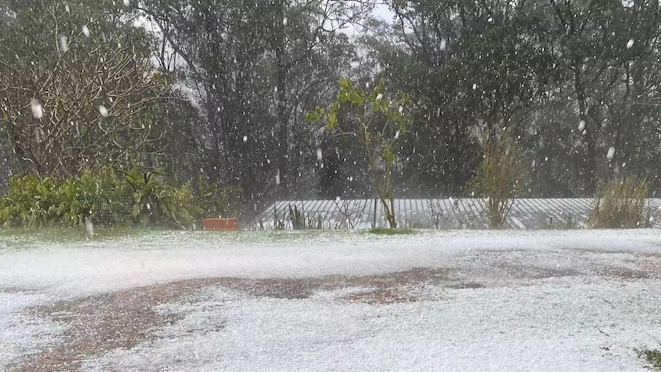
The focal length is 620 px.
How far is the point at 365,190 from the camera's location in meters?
14.9

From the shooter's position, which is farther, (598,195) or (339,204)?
(339,204)

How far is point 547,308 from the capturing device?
3047 millimetres

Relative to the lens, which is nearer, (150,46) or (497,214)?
(497,214)

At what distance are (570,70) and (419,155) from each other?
13.2 ft

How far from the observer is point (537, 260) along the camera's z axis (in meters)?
4.39

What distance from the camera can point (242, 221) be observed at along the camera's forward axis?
10.5 meters

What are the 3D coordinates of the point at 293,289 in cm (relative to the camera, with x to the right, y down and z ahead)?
(-21, 59, 355)

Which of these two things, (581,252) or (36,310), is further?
(581,252)

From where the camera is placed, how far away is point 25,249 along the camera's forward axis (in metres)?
5.20

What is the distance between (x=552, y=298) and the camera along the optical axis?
324 centimetres

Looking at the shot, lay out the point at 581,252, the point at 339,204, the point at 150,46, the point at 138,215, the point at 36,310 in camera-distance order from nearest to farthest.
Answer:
1. the point at 36,310
2. the point at 581,252
3. the point at 138,215
4. the point at 339,204
5. the point at 150,46

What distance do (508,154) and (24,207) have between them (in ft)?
18.2

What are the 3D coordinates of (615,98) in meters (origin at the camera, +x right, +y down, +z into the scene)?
(6.86, -2.09, 14.91)

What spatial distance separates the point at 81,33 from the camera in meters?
10.4

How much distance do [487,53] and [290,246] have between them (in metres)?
9.92

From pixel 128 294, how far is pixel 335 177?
1187cm

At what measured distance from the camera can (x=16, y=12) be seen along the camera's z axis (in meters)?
13.6

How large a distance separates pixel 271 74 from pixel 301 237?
966cm

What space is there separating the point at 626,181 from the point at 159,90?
23.4 feet

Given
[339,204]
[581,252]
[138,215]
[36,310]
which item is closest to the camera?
[36,310]

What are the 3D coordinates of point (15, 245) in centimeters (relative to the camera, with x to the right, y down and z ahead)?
(-277, 52, 545)

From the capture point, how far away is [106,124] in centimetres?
920
